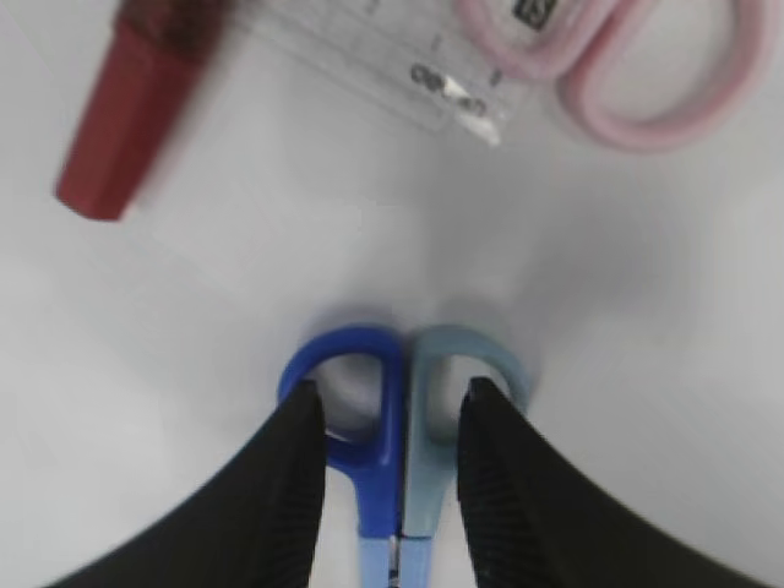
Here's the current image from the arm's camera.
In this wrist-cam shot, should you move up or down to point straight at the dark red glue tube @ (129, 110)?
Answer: Up.
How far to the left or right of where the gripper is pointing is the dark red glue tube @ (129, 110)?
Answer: Left by 0.040 m.
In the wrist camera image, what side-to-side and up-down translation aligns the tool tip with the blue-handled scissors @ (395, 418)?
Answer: Right by 0.001 m, then down by 0.007 m.
